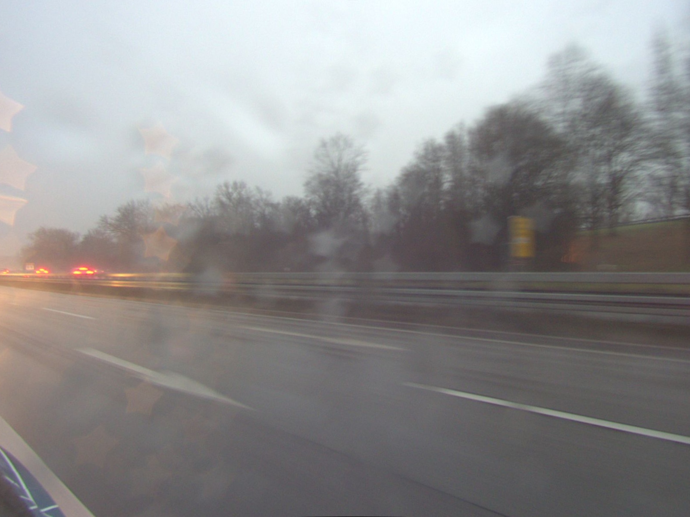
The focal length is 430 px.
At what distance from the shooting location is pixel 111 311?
52.2ft

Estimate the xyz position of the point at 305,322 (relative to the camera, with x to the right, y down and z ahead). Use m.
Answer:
(-1.01, 1.59, 11.09)

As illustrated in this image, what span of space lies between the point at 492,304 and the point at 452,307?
105 centimetres

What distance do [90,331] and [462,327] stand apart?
28.9 ft

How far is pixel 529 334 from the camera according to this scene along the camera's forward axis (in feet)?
27.8

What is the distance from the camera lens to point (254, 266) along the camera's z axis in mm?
52944

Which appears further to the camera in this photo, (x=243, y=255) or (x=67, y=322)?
(x=243, y=255)

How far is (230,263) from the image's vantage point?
58.1 meters

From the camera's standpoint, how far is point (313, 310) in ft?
42.3

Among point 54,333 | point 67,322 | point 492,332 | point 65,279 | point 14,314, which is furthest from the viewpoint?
point 65,279

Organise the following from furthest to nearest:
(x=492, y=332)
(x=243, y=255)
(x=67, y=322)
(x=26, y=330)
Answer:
(x=243, y=255) → (x=67, y=322) → (x=26, y=330) → (x=492, y=332)

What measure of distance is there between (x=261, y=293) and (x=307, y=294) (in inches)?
91.1

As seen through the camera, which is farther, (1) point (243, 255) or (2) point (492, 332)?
(1) point (243, 255)

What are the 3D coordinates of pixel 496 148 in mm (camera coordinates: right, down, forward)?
(457, -322, 1281)

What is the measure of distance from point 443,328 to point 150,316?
8990 millimetres

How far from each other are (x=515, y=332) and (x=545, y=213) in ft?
80.8

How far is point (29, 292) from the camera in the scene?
108 feet

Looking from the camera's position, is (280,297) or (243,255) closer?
(280,297)

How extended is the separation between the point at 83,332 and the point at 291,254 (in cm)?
3971

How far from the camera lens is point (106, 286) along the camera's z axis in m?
25.8

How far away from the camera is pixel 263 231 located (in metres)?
55.9

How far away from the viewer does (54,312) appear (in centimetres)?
1585

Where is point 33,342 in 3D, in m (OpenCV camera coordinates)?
(-6.42, 1.68, 9.04)
